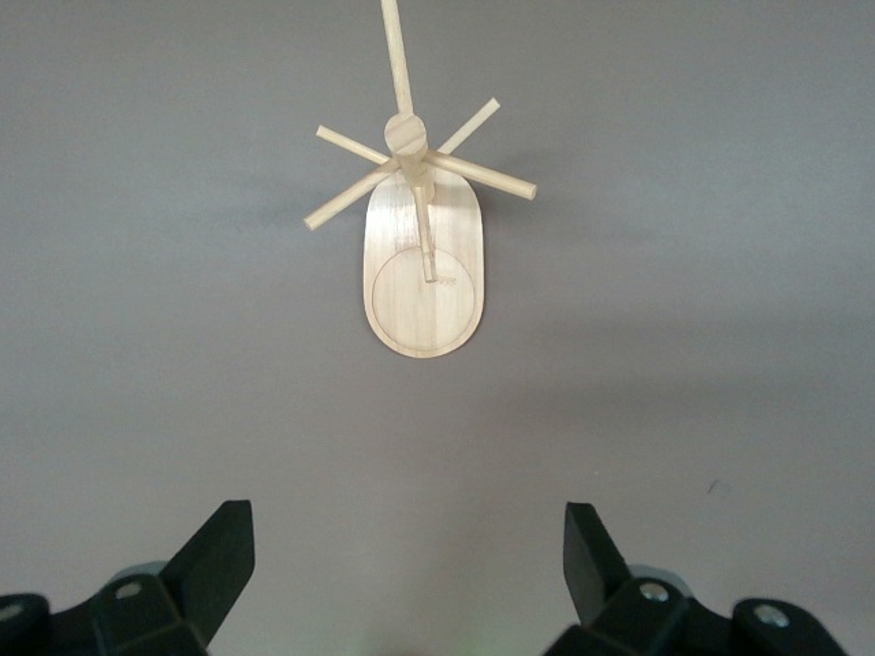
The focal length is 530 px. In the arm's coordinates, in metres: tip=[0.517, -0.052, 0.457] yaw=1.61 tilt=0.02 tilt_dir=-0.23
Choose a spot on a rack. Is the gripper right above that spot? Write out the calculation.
Rack: at (421, 226)
Spot straight below the gripper: (435, 347)
Error right in the picture: about -0.007 m
Error up in the picture: about 0.126 m
Picture right, in the arm's axes = (cos(yaw), sin(yaw)) = (cos(1.61), sin(1.61)) = (-0.039, 0.999)
Picture up, in the arm's axes = (-sin(yaw), cos(yaw)) = (-0.999, -0.039)
Move = error right * picture right + error up * picture up = -0.007 * (-0.039, 0.999) + 0.126 * (-0.999, -0.039) = (-0.126, -0.012) m
Target = tip + move = (0.517, -0.052) + (-0.126, -0.012) = (0.391, -0.064) m
Distance to move = sqrt((-0.126)^2 + (-0.012)^2) = 0.127 m
Lined up (within 0.02 m)? 0.127 >= 0.02, so no
